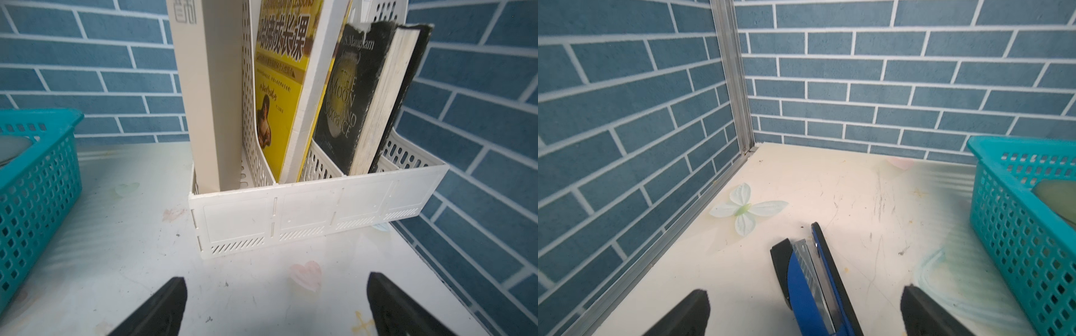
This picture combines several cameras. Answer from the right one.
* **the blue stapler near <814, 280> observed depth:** 199 millimetres
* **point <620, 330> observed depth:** 184 millimetres
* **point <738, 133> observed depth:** 516 millimetres
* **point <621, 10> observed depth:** 251 millimetres
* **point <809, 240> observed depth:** 264 millimetres
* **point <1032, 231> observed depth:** 174 millimetres
